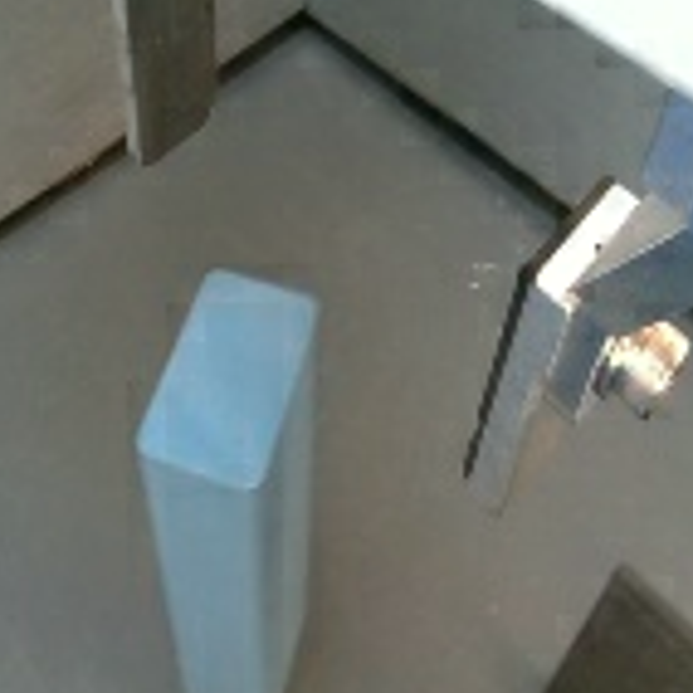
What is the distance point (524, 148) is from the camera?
13.58 inches

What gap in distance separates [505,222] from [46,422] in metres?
0.198

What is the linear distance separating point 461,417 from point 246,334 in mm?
137

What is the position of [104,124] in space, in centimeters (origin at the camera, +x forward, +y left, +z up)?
(33.8, 10.8, 7.4)

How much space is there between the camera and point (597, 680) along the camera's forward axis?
0.690 feet

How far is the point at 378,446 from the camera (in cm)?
27.2

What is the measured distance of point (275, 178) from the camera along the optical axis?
345mm

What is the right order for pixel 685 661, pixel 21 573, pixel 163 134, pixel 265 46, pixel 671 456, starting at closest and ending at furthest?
pixel 163 134 < pixel 685 661 < pixel 21 573 < pixel 671 456 < pixel 265 46

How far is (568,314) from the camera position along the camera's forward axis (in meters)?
0.107

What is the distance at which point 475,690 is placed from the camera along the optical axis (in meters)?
0.228

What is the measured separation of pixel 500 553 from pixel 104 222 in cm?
19.3

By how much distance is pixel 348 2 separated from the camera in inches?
15.46

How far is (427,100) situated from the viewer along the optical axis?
0.371 metres

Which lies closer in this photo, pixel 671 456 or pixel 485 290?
pixel 671 456

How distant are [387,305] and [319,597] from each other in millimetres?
103

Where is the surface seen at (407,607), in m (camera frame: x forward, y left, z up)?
(0.240, -0.019, -0.062)

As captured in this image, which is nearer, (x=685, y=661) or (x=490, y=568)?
(x=685, y=661)

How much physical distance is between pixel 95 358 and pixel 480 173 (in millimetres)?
180

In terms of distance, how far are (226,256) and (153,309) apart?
0.120 ft

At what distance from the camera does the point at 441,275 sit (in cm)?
31.8

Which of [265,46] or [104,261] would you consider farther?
[265,46]

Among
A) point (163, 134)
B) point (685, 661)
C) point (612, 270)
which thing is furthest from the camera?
point (685, 661)

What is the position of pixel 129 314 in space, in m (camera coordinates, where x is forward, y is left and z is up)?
(0.297, 0.086, 0.009)
